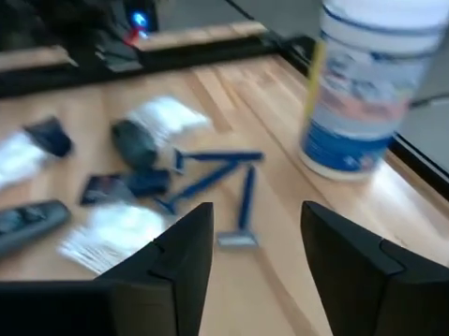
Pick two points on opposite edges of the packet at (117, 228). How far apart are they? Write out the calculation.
Real size ≈ 8.0 cm
Edges: (74, 260), (145, 208)
Apparent size = √((145 − 74)² + (260 − 208)²) = 88 px
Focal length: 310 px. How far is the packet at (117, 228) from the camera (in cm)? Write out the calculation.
Distance from the camera = focal length × real size / apparent size = 310 × 8.0 / 88 = 28.2 cm
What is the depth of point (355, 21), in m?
0.256
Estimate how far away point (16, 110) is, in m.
0.465
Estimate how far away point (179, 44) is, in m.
0.613
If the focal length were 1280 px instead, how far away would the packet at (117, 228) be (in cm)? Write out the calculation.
Distance from the camera = focal length × real size / apparent size = 1280 × 8.0 / 88 = 116.4 cm
